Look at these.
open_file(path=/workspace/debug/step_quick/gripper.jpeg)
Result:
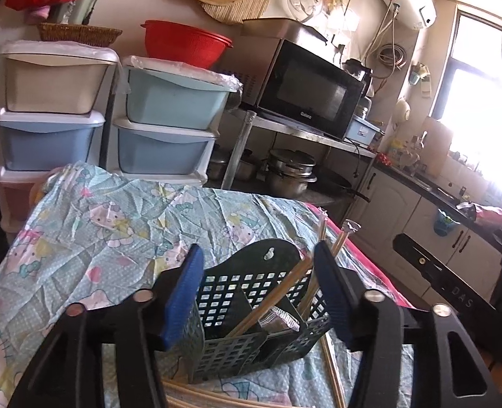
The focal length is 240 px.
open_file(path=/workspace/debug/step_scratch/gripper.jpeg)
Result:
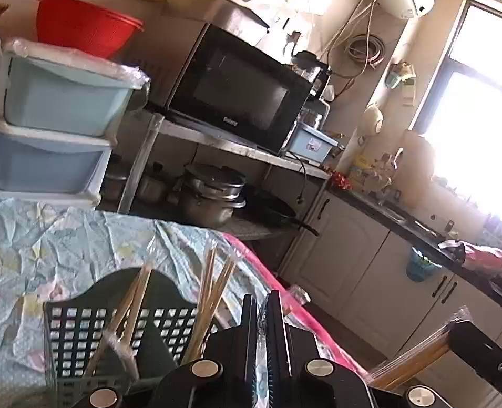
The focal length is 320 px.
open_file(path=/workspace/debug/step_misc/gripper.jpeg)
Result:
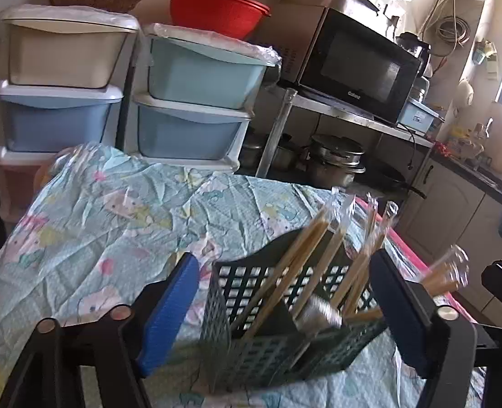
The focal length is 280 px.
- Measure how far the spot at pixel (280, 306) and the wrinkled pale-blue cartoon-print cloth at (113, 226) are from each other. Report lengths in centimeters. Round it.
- Somewhere around 28 centimeters.
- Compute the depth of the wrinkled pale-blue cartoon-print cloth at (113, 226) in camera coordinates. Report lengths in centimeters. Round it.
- That's 38 centimeters.
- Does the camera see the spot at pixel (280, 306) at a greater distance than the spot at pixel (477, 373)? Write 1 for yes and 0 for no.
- 0
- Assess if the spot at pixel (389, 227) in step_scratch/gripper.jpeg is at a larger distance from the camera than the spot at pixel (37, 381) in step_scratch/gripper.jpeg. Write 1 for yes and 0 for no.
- 1
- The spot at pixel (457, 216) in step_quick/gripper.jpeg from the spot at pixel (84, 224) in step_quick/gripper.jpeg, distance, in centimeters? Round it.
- Around 172 centimeters, point to point.
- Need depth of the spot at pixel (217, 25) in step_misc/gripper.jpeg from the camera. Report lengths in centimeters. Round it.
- Close to 57 centimeters.
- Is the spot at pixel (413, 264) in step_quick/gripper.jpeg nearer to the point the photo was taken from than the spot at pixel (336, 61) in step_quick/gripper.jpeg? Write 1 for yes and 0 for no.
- 1
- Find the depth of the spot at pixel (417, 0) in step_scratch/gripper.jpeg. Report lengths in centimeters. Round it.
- Roughly 147 centimeters.
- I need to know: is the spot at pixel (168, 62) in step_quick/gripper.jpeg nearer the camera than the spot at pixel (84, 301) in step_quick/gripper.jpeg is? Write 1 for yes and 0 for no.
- 0
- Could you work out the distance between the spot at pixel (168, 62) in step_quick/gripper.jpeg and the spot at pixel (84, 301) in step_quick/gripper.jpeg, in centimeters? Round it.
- They're about 55 centimeters apart.
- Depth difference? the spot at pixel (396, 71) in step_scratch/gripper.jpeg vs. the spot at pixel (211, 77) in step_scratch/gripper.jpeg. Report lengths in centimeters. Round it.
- The gap is 104 centimeters.
